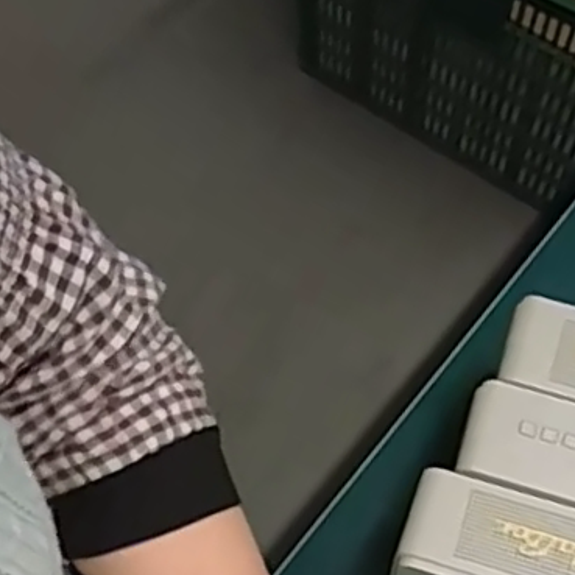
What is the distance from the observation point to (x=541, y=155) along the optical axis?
5.023ft

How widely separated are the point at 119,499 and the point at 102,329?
7.3cm

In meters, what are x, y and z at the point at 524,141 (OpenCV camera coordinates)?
(0.383, -0.232, 1.539)

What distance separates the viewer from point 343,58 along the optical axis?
169.2 centimetres

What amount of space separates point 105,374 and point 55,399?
21mm

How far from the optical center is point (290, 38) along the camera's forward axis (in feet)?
6.222

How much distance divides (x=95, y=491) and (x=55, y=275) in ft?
0.301

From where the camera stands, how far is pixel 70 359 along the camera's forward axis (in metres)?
0.345

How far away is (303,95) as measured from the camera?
1.908 metres

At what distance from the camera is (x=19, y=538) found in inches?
10.81

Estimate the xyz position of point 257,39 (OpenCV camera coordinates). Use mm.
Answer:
(-60, -495, 1952)

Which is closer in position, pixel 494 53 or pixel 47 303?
pixel 47 303

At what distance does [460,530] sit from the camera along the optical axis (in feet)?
1.451

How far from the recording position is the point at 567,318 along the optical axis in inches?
19.65

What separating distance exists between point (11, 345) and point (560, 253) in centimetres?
49.1

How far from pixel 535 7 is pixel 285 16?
0.704 meters

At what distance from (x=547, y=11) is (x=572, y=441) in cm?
95.9

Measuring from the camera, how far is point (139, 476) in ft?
1.206

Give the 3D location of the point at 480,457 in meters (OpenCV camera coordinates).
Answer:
(0.097, 0.086, 0.462)
